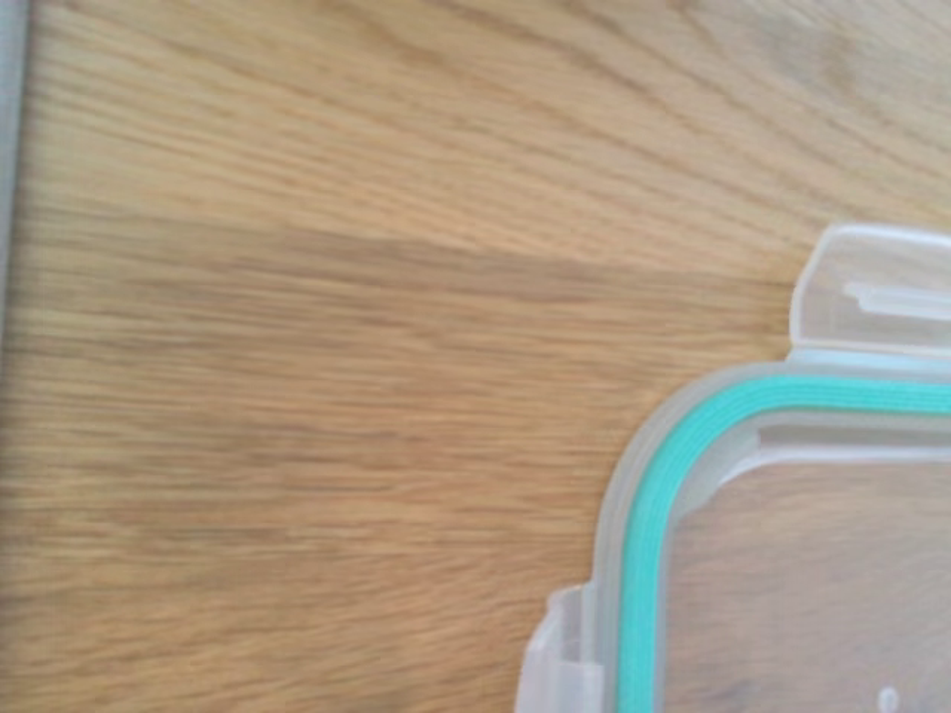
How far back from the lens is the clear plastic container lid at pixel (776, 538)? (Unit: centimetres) It's roughly 17.4 centimeters from the lens.
